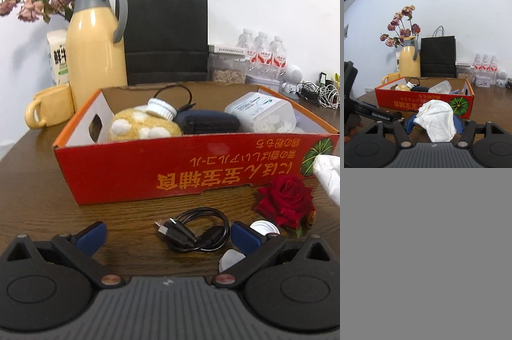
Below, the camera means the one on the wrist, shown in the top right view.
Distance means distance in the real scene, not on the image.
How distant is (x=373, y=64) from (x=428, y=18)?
0.820 meters

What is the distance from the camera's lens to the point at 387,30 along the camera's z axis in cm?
85.9

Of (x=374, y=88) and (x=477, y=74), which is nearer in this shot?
(x=477, y=74)

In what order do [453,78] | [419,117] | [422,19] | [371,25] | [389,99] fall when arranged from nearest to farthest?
1. [419,117]
2. [389,99]
3. [453,78]
4. [422,19]
5. [371,25]

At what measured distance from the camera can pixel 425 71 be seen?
2.284ft

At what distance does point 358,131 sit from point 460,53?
0.752 metres

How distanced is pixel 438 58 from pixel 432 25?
32.8cm

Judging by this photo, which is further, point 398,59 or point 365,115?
point 398,59

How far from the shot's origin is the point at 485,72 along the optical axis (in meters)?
0.597

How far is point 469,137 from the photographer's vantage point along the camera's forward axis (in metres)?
0.058

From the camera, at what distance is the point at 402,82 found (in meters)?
0.486

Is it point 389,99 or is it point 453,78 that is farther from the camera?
point 453,78

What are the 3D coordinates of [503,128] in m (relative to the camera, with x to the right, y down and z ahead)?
(0.201, 0.114, 0.174)

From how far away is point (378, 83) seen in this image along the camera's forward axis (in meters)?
1.067

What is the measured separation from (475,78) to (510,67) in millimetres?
364

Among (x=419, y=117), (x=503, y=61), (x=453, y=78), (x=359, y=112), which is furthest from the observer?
(x=503, y=61)

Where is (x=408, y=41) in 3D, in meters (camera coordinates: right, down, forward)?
(-0.129, -0.270, 0.560)

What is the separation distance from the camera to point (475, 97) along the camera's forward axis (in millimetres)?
390

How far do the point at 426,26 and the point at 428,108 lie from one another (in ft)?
2.561

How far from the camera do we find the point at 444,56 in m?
0.623

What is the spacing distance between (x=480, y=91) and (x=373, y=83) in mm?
1185

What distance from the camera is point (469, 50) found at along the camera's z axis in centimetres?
65.1

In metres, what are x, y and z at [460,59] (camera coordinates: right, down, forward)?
(0.249, -0.191, 0.693)
